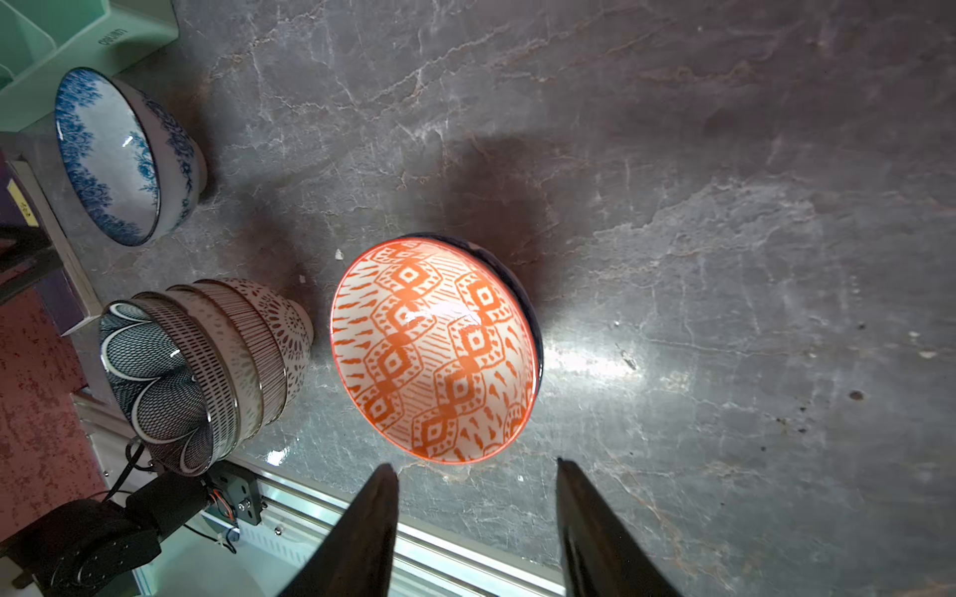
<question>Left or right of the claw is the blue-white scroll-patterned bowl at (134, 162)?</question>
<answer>left</answer>
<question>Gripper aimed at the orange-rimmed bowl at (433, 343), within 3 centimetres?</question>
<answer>no</answer>
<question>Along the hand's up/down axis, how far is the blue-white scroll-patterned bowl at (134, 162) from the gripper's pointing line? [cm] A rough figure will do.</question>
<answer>5 centimetres up</answer>
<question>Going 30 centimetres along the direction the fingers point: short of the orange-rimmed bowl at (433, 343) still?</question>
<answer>no</answer>
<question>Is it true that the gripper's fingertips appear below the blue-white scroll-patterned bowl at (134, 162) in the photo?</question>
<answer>yes</answer>
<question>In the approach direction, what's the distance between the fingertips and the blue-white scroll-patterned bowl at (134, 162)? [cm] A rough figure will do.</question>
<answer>25 centimetres</answer>
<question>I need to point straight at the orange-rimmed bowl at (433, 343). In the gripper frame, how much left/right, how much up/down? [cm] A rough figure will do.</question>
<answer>3 centimetres left, 4 centimetres down</answer>
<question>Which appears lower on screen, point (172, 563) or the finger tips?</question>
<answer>point (172, 563)</answer>
